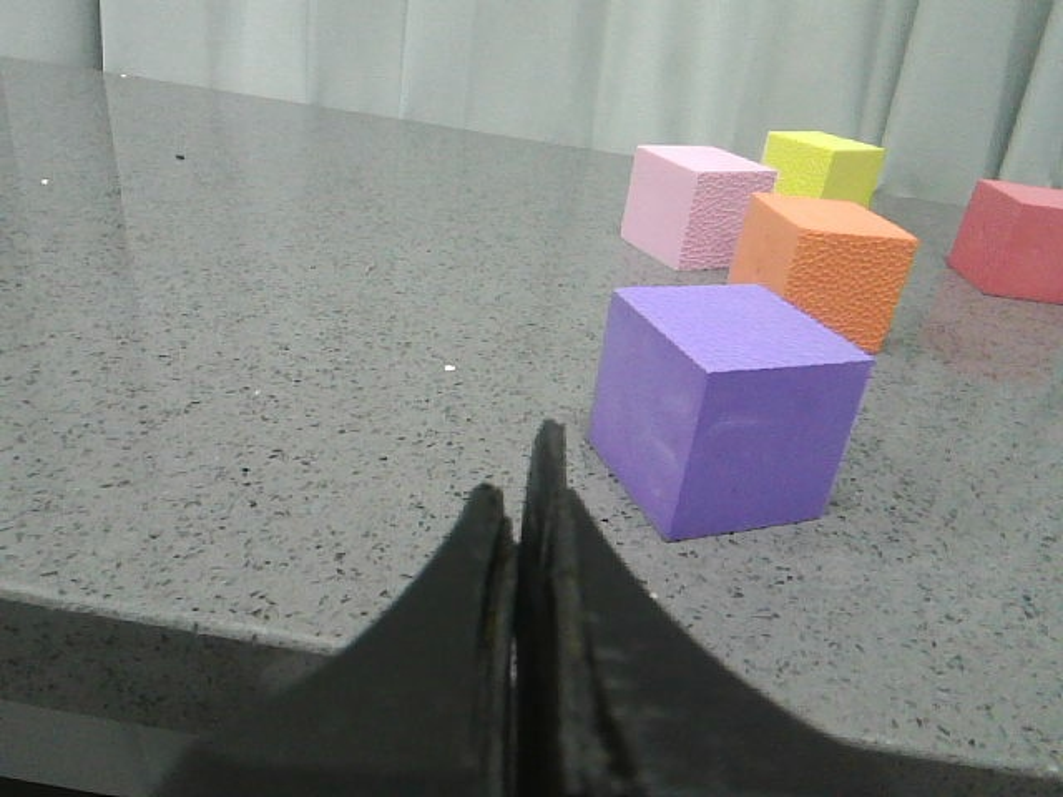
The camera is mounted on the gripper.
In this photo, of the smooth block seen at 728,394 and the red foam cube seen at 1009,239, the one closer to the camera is the smooth block.
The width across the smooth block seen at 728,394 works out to 83mm.
